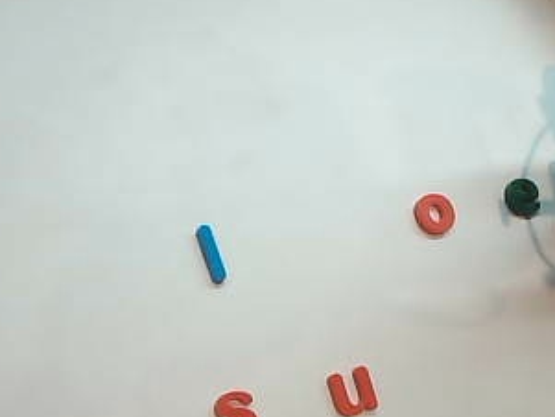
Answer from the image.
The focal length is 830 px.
distance camera to point <209, 89> = 48 centimeters
less depth (point <471, 220> vs point <63, 357>) = Point <63, 357>
point <495, 196> to point <174, 107> straight line = 20 centimeters
Distance (point <209, 89>, point <63, 357>) = 17 centimeters
range to point <174, 107> = 47 centimeters
measured depth of point <48, 32> = 47 centimeters
estimated depth of point <163, 240> = 44 centimeters
